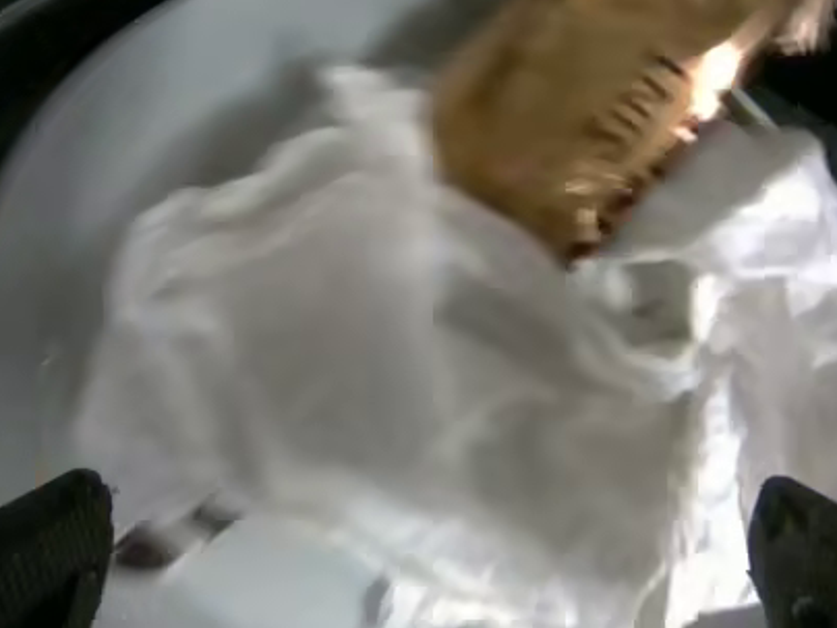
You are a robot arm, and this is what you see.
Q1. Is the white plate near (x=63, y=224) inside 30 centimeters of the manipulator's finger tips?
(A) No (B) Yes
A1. (B) Yes

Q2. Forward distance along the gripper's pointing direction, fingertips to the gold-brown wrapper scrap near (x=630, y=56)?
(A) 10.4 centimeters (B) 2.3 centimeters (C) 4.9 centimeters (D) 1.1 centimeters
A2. (C) 4.9 centimeters

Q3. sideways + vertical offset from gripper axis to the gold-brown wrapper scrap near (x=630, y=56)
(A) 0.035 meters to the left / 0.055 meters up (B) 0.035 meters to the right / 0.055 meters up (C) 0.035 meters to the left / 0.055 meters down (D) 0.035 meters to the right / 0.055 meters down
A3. (B) 0.035 meters to the right / 0.055 meters up

